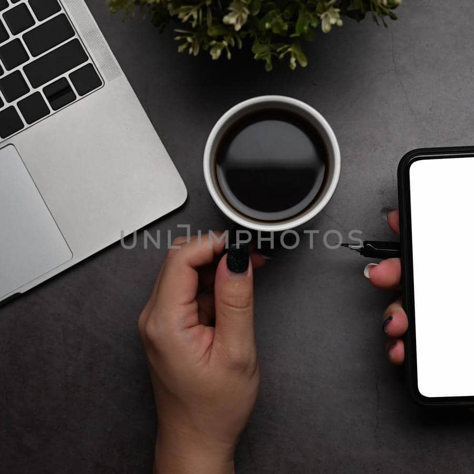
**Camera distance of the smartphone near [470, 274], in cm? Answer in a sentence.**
In camera coordinates, the smartphone near [470, 274] has a depth of 34.0 centimetres.

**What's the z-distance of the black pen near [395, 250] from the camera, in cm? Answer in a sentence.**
The depth of the black pen near [395, 250] is 34.8 centimetres.

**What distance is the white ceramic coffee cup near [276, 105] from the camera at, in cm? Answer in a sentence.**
The distance between the lens and the white ceramic coffee cup near [276, 105] is 31.9 centimetres.

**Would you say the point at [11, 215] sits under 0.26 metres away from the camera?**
No

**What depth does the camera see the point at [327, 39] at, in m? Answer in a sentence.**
The point at [327, 39] appears at a camera distance of 0.386 metres.

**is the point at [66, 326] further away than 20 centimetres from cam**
Yes

